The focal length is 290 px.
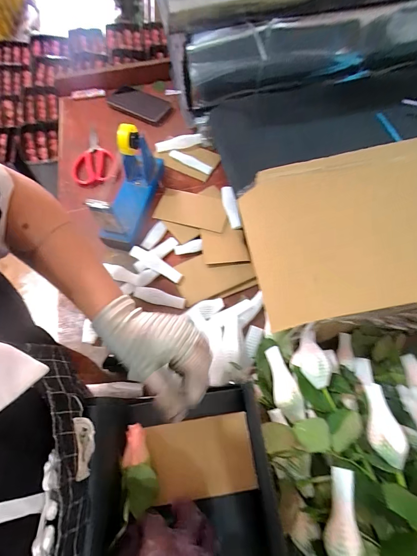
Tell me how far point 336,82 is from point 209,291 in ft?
1.637

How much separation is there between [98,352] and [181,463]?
0.751 ft

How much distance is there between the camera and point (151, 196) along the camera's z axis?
570mm

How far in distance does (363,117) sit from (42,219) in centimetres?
63.5

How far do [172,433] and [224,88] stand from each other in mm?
598

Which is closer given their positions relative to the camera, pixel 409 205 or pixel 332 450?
pixel 332 450

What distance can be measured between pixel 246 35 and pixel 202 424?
1.969 feet

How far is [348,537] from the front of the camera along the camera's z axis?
0.261 metres

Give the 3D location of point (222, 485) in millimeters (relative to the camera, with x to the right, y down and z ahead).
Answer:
(16, 224, 309)

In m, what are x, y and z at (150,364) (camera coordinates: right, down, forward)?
(-0.058, 0.087, 0.289)

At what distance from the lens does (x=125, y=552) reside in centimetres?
26.0

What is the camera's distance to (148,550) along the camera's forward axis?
23.2 centimetres

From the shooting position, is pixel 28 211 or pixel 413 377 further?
pixel 413 377

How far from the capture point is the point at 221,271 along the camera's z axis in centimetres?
50.2

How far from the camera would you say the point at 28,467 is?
0.179m

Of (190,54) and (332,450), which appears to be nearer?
(332,450)

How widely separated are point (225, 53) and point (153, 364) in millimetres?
520

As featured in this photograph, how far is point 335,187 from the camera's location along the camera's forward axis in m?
0.460

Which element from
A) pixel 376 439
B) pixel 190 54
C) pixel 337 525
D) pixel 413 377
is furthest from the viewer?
pixel 190 54

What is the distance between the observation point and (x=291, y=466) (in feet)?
1.031

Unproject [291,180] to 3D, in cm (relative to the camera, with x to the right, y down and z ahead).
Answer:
(12.3, -14.5, 42.3)

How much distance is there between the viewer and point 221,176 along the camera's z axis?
0.597 metres

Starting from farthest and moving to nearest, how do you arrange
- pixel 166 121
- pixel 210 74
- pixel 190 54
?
1. pixel 166 121
2. pixel 210 74
3. pixel 190 54
